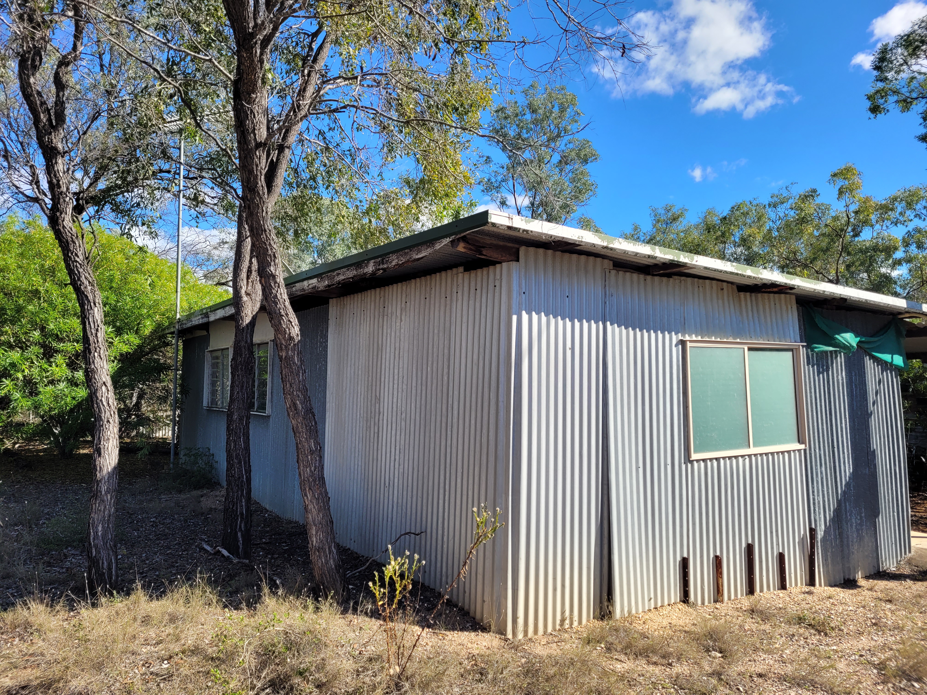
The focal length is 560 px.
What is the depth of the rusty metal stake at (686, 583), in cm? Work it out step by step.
Edges: (684, 556), (686, 603)
Real span ≈ 38.8 cm
Apparent span = √((686 - 684)² + (603 - 556)²) = 47 px
Depth = focal length × real span / apparent span = 560 × 38.8 / 47 = 462.3 cm
